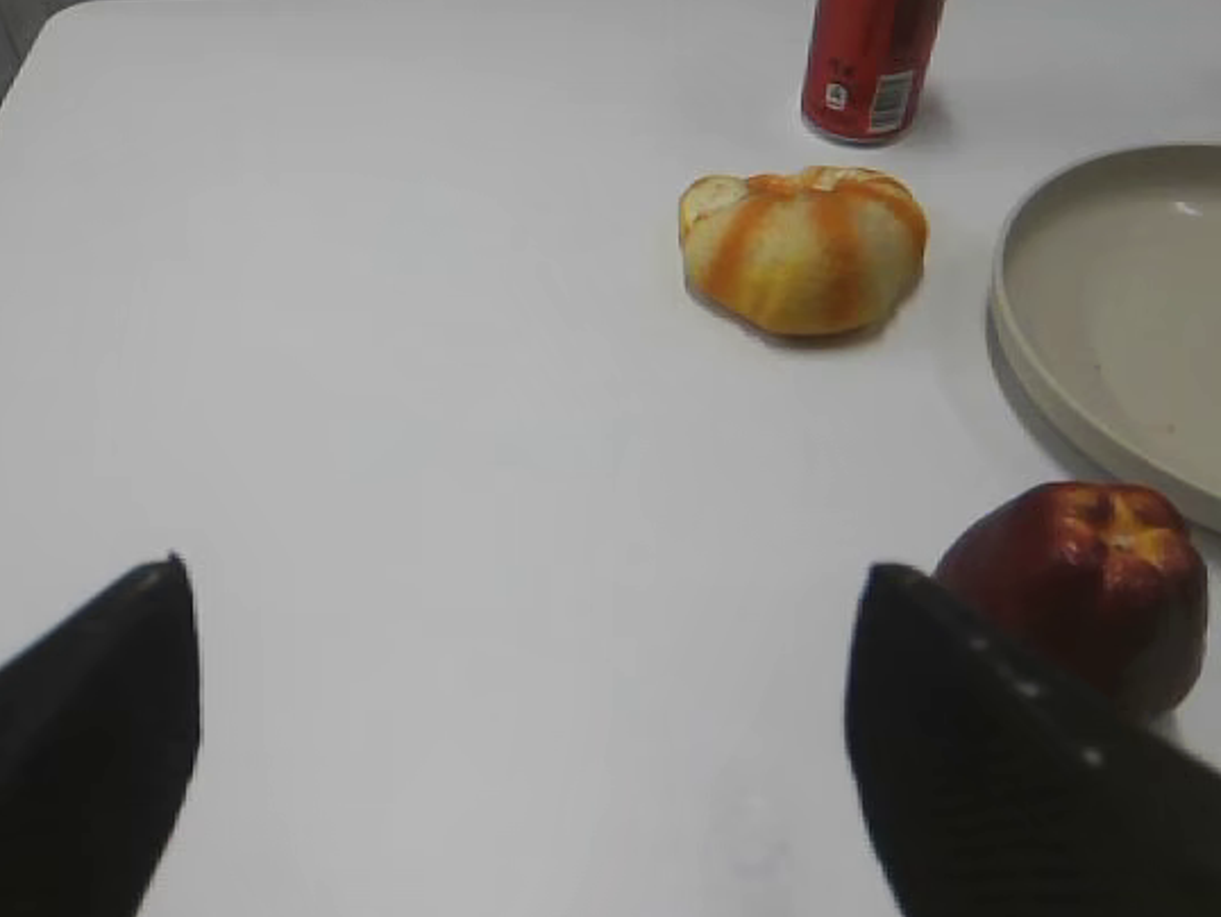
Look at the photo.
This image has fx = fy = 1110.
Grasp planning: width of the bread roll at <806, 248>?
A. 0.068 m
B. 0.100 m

B.

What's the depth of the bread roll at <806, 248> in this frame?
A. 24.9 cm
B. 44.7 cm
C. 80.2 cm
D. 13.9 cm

B.

